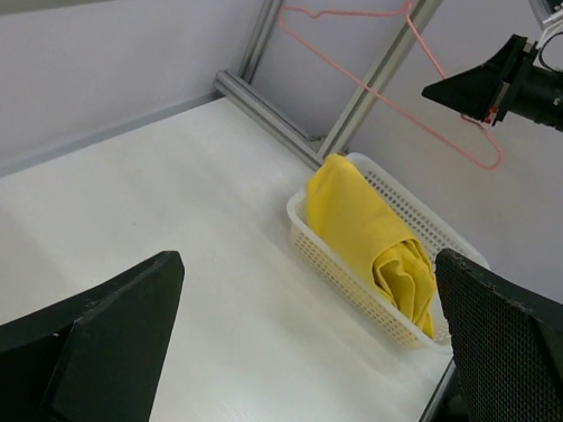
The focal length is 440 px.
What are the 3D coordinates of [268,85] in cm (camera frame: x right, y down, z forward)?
(-3.1, -29.6, 102.9)

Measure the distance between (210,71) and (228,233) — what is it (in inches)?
15.33

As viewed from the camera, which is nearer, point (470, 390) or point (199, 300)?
point (470, 390)

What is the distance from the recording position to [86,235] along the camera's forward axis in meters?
0.664

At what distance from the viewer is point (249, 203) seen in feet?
2.694

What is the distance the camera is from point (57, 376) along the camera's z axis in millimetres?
81

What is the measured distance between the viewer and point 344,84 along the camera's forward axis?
906 mm

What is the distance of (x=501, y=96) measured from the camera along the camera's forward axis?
0.475 m

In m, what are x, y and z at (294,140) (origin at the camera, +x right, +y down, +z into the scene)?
(0.029, -0.151, 0.936)

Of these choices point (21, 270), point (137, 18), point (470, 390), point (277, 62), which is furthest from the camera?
point (277, 62)

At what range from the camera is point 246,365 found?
24.83 inches

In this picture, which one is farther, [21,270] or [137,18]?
[137,18]

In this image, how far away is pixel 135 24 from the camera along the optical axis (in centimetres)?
68.8

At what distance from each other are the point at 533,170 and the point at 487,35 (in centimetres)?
24.4

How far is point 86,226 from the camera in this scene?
67.3cm

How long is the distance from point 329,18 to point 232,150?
327 millimetres

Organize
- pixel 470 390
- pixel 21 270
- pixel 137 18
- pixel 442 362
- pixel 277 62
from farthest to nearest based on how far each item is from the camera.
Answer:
pixel 277 62 → pixel 442 362 → pixel 137 18 → pixel 21 270 → pixel 470 390

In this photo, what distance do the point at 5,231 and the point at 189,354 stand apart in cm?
31.0

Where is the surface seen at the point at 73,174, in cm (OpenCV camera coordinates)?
(-33.7, -6.0, 72.1)

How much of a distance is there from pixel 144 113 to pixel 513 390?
0.868m

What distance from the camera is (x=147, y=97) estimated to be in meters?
0.842

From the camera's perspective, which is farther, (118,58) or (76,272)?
(118,58)

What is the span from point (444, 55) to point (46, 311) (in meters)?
0.777
